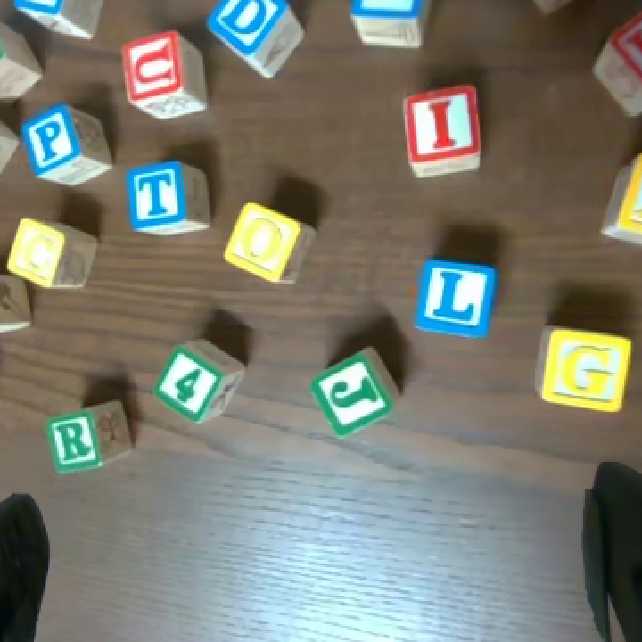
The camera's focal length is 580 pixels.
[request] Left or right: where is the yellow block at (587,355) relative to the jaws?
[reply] Right
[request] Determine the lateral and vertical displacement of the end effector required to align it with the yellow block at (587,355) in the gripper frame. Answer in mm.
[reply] Right 115 mm and down 39 mm
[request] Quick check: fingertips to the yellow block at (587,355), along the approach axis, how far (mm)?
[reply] Approx. 134 mm
